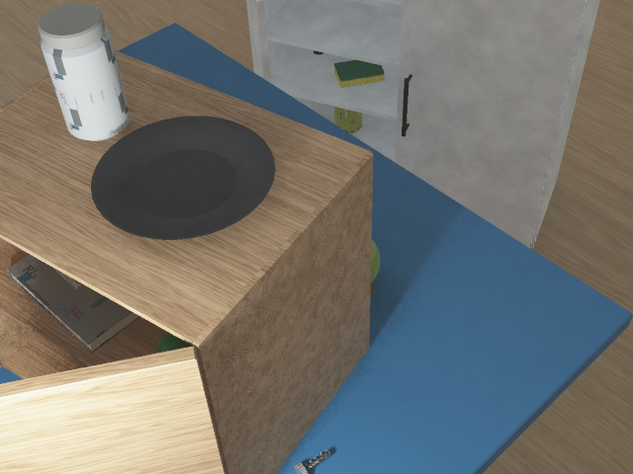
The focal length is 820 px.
Question: Give me the range from the camera to the bolt seen at x=311, y=463.
Answer: 89.3 cm.

Question: What is the distance between the plate seen at x=183, y=178 and the jar seen at x=84, y=71, measured point to point?
Answer: 13.1 cm.

Question: Tell me the distance from the camera to the plate seen at x=183, y=178.
Answer: 76.2 cm.

Question: Would the spot at x=530, y=160 be farther from the viewpoint than the jar seen at x=84, y=71? (yes/no)
Answer: Yes.

Question: Pick the nearer of the spot at x=396, y=175 and the spot at x=226, y=35.
Answer: The spot at x=396, y=175.

